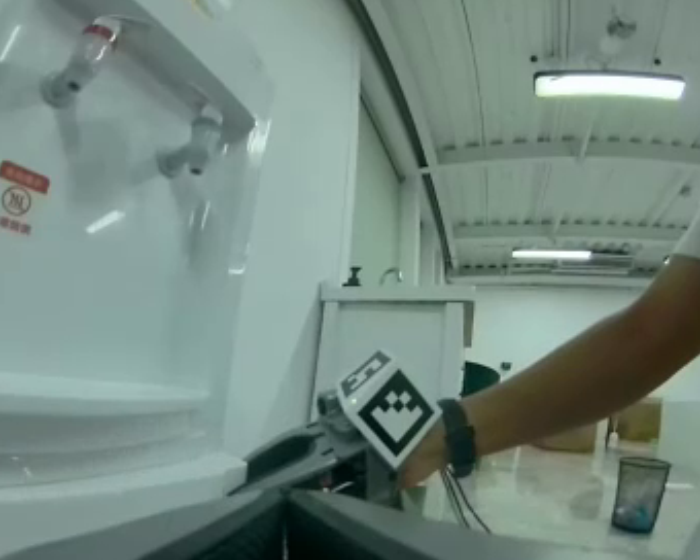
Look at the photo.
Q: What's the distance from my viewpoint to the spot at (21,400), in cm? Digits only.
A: 9.3
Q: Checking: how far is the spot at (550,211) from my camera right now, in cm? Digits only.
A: 404.7
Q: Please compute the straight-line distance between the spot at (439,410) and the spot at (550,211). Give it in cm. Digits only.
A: 475.9
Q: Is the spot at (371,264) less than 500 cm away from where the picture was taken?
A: Yes.
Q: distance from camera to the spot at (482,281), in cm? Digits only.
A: 547.0
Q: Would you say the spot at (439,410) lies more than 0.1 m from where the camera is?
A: Yes.
